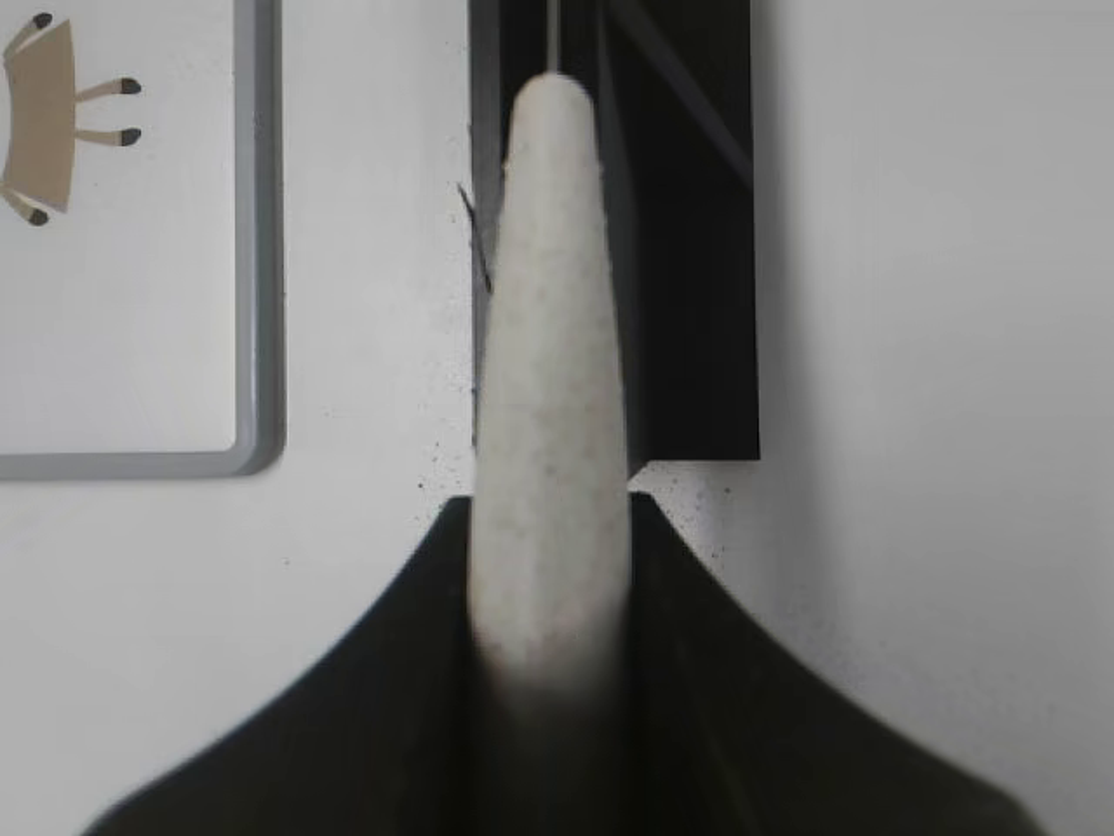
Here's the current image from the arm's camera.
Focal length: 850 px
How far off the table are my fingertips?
12.0 centimetres
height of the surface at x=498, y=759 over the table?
15.5 centimetres
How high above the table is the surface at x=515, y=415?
14.6 centimetres
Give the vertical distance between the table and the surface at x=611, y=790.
15.3 centimetres
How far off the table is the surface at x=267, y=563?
0.0 centimetres
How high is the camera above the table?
24.0 centimetres
